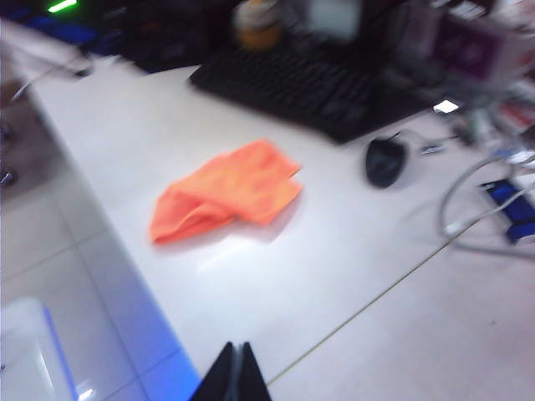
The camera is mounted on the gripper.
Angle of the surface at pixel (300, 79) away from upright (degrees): 81
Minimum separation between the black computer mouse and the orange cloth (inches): 3.9
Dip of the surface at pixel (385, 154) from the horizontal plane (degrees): 10
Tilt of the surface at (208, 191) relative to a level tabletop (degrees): 13
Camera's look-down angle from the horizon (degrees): 48
